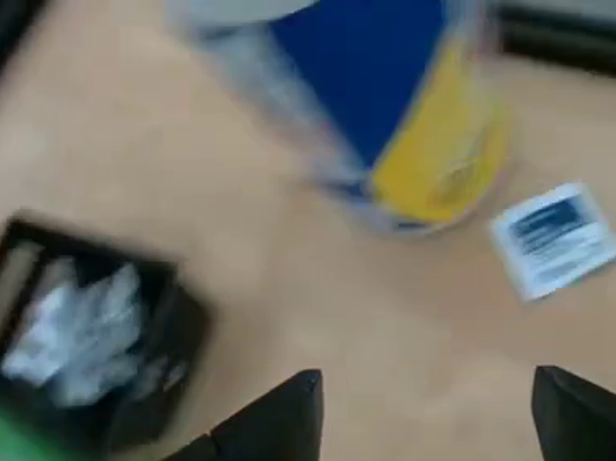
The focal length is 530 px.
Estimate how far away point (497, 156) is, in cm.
25.8
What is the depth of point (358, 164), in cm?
21.3
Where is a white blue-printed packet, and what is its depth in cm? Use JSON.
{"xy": [556, 239], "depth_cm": 25.8}
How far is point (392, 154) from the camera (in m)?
0.21
